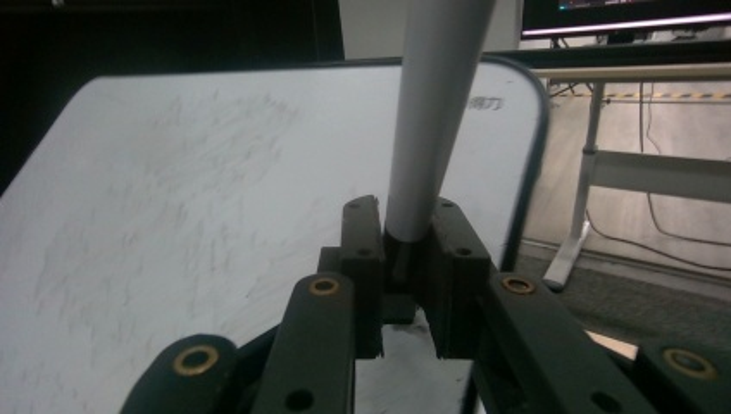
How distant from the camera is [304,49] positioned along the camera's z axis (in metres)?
1.31

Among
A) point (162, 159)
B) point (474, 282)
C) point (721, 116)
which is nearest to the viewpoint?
point (474, 282)

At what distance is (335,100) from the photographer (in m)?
0.17

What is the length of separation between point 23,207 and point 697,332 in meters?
1.54

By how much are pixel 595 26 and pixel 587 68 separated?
63.5 cm

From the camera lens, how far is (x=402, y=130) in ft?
0.22

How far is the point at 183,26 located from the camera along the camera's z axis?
105.4 centimetres

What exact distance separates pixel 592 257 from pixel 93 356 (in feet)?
5.42

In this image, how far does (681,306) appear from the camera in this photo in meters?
1.20

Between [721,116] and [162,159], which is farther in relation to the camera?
[721,116]

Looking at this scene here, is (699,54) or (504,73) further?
(699,54)

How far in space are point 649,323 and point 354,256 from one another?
1447mm

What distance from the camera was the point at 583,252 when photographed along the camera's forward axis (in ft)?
4.92

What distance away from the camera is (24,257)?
0.25 m

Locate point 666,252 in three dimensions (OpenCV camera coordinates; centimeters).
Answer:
(117.0, 17.9, 144.2)

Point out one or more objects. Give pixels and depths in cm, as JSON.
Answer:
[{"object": "marker", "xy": [437, 111], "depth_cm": 6.0}]

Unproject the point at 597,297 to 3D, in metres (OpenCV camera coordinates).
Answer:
(0.803, 0.315, 1.285)

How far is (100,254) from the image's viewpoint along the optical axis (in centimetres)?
20.8
